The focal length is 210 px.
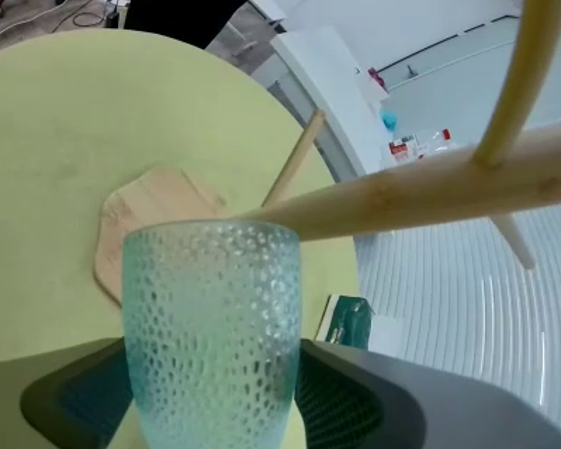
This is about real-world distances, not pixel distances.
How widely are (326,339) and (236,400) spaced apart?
33.2 centimetres

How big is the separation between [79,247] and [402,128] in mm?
1417

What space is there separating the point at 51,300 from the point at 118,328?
0.064 metres

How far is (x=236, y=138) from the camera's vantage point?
289 millimetres

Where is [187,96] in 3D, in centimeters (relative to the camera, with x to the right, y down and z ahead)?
(-11.0, -16.9, 23.4)

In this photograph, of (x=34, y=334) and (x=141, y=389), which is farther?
(x=34, y=334)

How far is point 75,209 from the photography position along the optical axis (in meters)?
0.125

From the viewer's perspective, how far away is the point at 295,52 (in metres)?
0.404

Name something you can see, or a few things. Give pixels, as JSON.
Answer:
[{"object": "dimpled pale-green glass cup", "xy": [211, 361]}]

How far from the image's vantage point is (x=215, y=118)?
265mm

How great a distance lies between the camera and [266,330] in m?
0.065

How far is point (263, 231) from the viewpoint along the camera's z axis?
0.069 m

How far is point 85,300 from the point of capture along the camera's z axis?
0.120m

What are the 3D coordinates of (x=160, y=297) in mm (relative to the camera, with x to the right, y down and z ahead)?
(-36, 23, 56)

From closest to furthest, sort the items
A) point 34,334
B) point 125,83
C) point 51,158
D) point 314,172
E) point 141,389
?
point 141,389 < point 34,334 < point 51,158 < point 125,83 < point 314,172

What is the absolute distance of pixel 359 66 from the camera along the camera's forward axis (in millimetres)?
909

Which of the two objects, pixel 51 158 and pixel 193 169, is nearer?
pixel 51 158

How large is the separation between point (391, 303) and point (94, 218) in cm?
68.3
